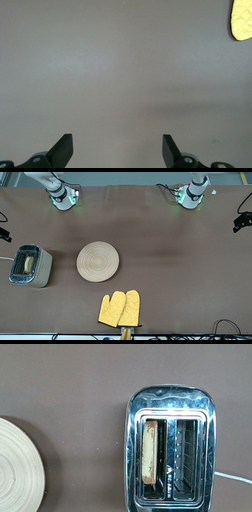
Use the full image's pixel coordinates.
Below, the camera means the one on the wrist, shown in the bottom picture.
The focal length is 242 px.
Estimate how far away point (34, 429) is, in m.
0.589
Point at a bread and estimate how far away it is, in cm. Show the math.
Location: (150, 453)
Opposite edges: (149, 421), (149, 484)
Apparent size = 484 − 421 = 63 px
Real size ≈ 10.4 cm
Distance from the camera = focal length × real size ÷ apparent size = 242 × 10.4 ÷ 63 = 39.9 cm
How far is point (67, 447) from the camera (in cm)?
59.1
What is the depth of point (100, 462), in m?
0.594
